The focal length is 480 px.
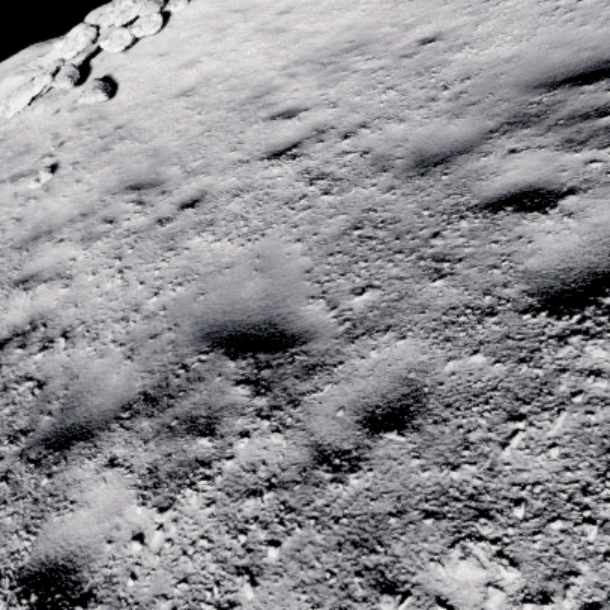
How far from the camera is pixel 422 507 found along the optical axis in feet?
8.25

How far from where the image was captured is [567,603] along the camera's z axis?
6.75ft

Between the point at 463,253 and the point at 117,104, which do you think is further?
the point at 117,104

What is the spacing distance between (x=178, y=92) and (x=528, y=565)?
935 cm

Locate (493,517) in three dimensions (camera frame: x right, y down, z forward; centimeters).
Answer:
(86, 94, 235)

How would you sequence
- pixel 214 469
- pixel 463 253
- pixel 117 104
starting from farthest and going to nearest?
pixel 117 104
pixel 463 253
pixel 214 469

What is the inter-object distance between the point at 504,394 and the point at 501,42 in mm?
4979

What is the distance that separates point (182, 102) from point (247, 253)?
206 inches

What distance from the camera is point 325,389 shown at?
3.26m

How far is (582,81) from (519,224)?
2.10 meters

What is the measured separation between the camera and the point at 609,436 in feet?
7.68

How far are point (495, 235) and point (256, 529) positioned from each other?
2.52 meters

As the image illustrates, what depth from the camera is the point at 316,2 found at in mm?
9055

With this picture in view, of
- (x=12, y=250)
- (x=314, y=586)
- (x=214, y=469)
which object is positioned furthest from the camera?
(x=12, y=250)

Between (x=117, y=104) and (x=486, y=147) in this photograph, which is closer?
(x=486, y=147)

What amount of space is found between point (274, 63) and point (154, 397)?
22.0 ft

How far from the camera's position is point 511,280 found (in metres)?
3.19

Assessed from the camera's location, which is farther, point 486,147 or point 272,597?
point 486,147

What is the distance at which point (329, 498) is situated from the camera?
2.76 meters

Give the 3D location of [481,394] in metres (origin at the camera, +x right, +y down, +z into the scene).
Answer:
(0.98, 0.47, 2.76)

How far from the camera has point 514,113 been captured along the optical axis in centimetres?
455

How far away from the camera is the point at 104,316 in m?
5.13

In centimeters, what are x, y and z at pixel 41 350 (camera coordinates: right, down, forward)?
(-276, 44, 515)
